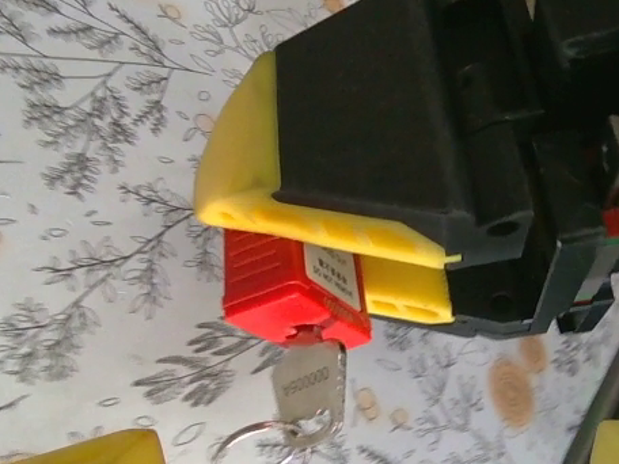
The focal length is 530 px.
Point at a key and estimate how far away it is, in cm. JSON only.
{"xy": [307, 379], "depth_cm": 12.1}
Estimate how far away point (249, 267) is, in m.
0.118
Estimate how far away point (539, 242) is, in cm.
10.6
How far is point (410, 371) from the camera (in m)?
0.246
